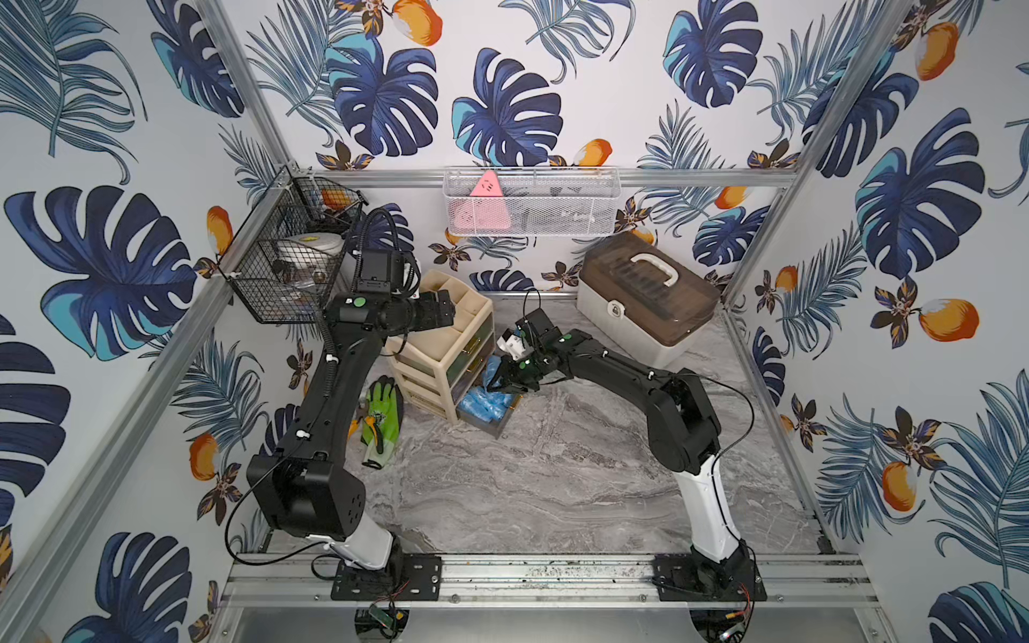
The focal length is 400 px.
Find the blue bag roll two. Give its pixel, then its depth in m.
(495, 411), 0.941 m
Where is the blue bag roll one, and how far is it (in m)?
(468, 404), 0.950 m
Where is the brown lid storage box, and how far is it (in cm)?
(655, 305), 93.6 cm
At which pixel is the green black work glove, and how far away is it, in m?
(385, 410), 0.976 m
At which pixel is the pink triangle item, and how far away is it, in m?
(486, 201), 0.943 m
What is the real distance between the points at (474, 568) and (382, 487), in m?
0.261
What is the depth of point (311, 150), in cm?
91.8
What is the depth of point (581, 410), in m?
0.996
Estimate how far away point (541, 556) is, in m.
0.793
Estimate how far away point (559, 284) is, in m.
1.271
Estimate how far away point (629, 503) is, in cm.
85.6
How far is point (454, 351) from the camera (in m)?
0.797
